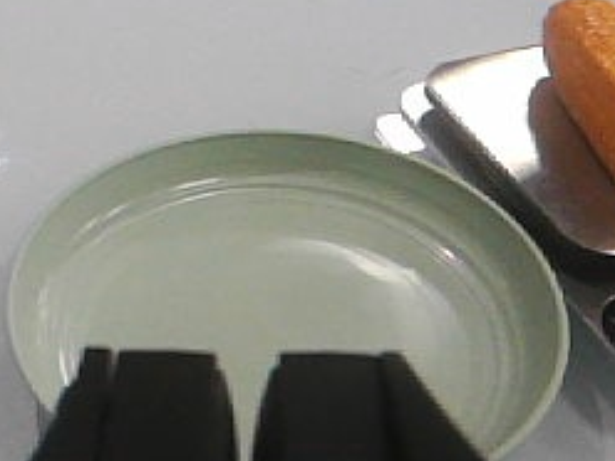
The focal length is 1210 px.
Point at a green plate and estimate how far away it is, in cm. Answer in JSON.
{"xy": [256, 244], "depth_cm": 48.7}
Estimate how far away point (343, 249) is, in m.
0.486
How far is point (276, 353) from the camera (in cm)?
43.8
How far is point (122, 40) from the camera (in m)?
0.633
